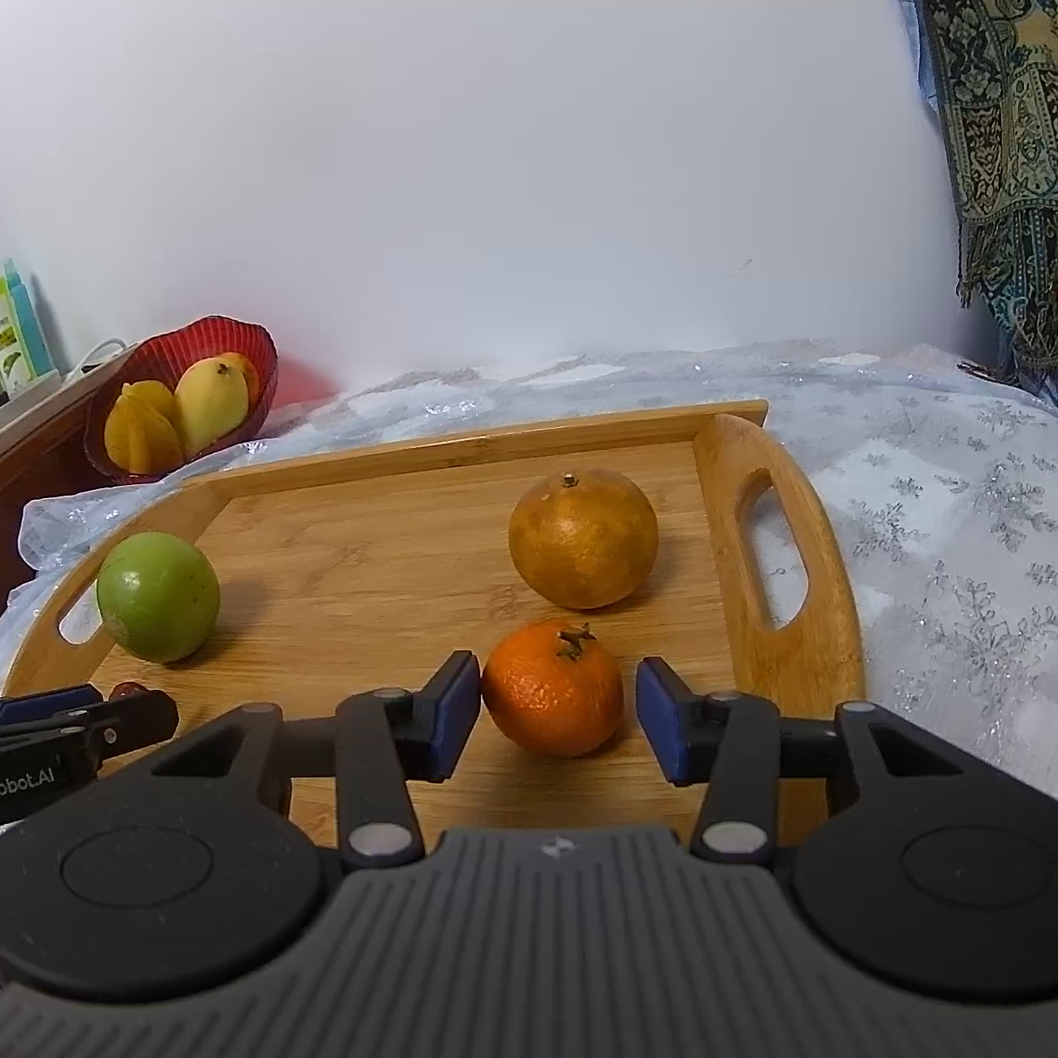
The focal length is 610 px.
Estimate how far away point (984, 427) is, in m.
0.32
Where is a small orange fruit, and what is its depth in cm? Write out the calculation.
Location: (551, 688)
Opposite edges: (499, 727), (609, 654)
Size in the image = sqrt((609 - 499)**2 + (727 - 654)**2) = 132 px
Physical size ~ 3.2 cm
Distance = focal length * physical size / size in the image = 610 * 3.2 / 132 = 14.8 cm
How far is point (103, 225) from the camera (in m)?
0.54
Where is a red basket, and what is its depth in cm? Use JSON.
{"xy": [162, 358], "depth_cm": 56.8}
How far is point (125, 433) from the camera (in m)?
0.43
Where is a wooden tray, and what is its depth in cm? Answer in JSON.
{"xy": [365, 563], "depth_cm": 27.9}
